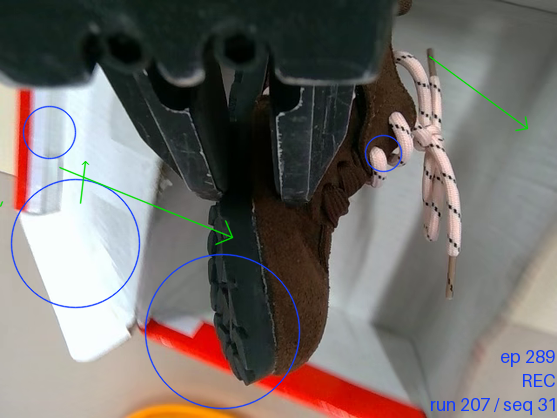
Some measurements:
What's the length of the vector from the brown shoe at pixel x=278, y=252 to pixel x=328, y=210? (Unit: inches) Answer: around 1.0 in
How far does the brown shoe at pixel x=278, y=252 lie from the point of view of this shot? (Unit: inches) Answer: around 3.6 in
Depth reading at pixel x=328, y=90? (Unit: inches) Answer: around 2.4 in
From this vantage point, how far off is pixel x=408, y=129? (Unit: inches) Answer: around 4.8 in
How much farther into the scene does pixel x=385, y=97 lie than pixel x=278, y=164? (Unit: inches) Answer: around 1.6 in
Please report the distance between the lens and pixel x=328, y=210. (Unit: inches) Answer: around 4.3 in
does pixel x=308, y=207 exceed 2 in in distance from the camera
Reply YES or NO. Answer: YES
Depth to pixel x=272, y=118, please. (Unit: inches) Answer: around 2.5 in
